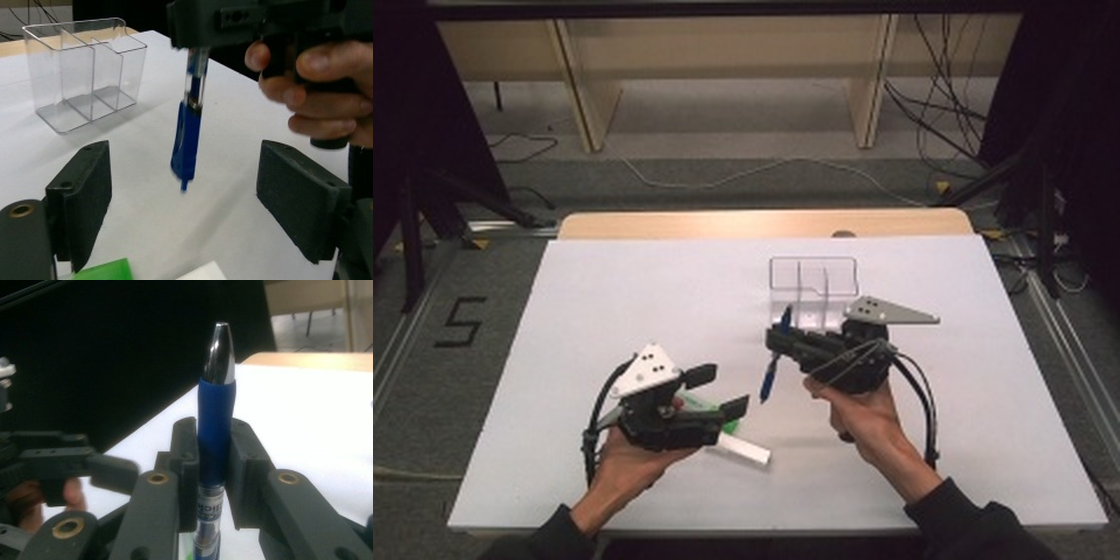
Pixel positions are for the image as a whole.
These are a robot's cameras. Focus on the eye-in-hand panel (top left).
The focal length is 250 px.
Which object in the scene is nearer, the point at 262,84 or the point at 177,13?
the point at 177,13

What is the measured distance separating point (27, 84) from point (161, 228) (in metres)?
0.274

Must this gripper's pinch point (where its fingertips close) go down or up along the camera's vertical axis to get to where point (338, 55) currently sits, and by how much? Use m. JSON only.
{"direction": "up", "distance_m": 0.051}

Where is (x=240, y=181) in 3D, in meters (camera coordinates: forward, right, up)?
(0.302, 0.063, -0.048)

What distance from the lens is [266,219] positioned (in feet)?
0.882

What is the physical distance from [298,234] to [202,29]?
96 millimetres

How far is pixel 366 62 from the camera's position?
0.471 ft

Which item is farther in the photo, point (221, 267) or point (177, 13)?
point (221, 267)

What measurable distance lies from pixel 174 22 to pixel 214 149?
0.735ft

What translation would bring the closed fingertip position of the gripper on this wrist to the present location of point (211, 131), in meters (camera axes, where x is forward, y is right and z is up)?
(0.250, 0.035, 0.020)

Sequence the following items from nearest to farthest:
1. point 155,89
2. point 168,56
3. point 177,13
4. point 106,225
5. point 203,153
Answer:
point 177,13 → point 106,225 → point 203,153 → point 155,89 → point 168,56

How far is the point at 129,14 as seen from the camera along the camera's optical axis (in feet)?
3.880

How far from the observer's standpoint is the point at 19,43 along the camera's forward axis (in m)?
0.452

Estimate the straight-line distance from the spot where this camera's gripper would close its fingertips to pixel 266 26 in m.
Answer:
0.079

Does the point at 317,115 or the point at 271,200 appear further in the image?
the point at 317,115

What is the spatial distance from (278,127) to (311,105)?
0.843 ft

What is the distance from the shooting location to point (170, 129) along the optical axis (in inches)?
13.48

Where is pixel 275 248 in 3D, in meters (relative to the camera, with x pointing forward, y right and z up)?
(0.246, 0.084, -0.102)

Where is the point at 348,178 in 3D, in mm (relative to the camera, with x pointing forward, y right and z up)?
(362, 219, -53)

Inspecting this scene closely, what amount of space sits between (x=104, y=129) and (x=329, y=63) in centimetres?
24.7

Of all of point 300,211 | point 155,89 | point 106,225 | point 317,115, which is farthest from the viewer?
point 155,89

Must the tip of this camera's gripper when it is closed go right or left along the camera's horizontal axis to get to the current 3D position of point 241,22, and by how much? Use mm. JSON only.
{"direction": "right", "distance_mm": 27}

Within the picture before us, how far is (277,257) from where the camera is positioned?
0.785ft

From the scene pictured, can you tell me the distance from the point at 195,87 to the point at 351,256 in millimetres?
95

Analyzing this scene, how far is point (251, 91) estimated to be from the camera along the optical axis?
49.6 cm

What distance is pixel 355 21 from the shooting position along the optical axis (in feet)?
0.412

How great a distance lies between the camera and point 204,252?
0.222m
